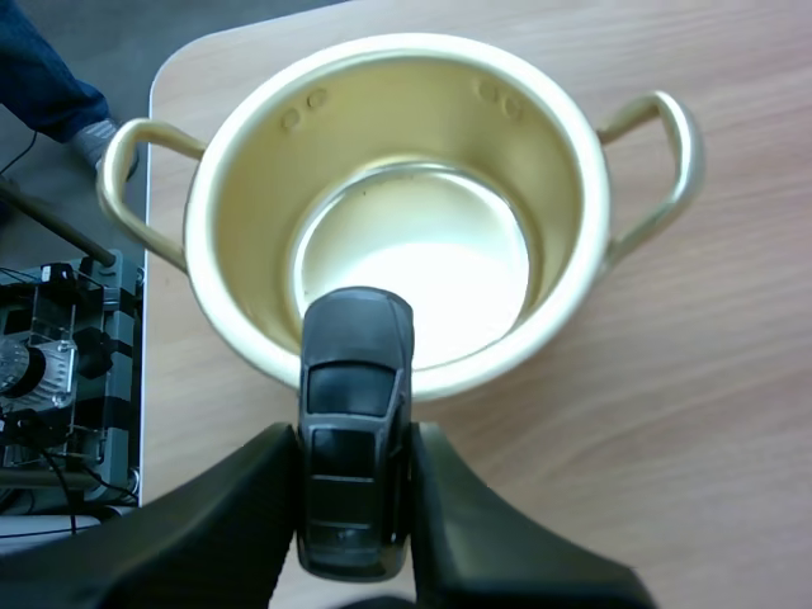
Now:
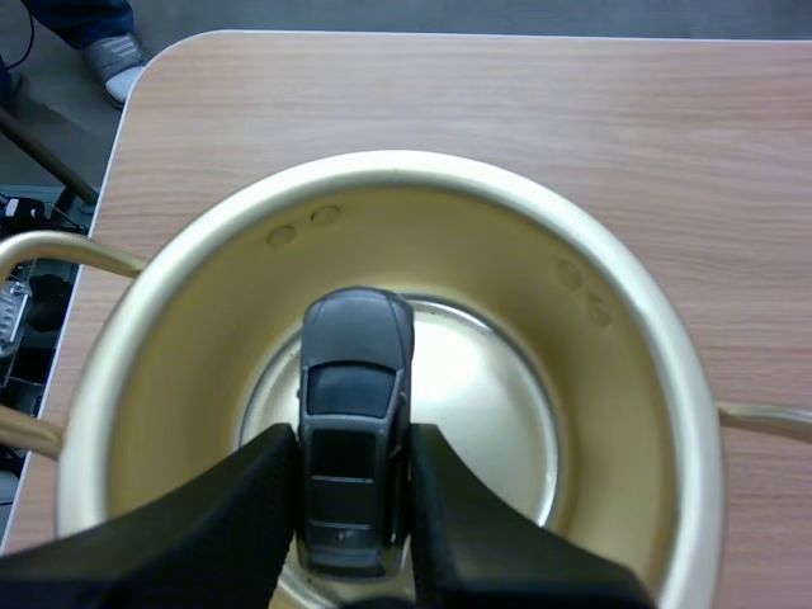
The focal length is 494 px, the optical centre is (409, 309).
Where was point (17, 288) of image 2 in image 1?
[63, 345]
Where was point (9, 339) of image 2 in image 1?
[66, 390]
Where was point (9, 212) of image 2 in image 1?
[45, 277]
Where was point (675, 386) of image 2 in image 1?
[566, 119]
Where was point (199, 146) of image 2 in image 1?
[213, 117]
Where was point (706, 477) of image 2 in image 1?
[595, 161]
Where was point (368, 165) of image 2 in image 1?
[340, 53]
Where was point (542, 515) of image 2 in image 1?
[525, 283]
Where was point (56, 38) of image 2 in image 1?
[43, 139]
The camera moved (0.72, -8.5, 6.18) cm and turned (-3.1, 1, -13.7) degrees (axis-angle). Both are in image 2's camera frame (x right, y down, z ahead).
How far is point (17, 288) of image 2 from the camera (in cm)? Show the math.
In image 1: (63, 345)
Lens distortion: small
Corrected for the turn = (63, 345) rotated by (3.1, -1, 13.7) degrees = (54, 234)
Shift in y = 234 - 288 = -54 px
Pixels from centre = 234 - 309 = -75 px
Depth = (focal length × move down - pixels from centre × move ahead) / shift = (494 × (-8.5) - (-75) × 6.18) / (-54) = (-4199 - (-463.5)) / (-54) = -3735.5 / (-54) = 69.2 cm
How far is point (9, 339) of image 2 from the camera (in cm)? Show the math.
In image 1: (66, 390)
Lens distortion: small
Corrected for the turn = (66, 390) rotated by (3.1, -1, 13.7) degrees = (48, 279)
Shift in y = 279 - 339 = -60 px
Pixels from centre = 279 - 309 = -30 px
Depth = (focal length × move down - pixels from centre × move ahead) / shift = (494 × (-8.5) - (-30) × 6.18) / (-60) = (-4199 - (-185.4)) / (-60) = -4013.6 / (-60) = 66.9 cm
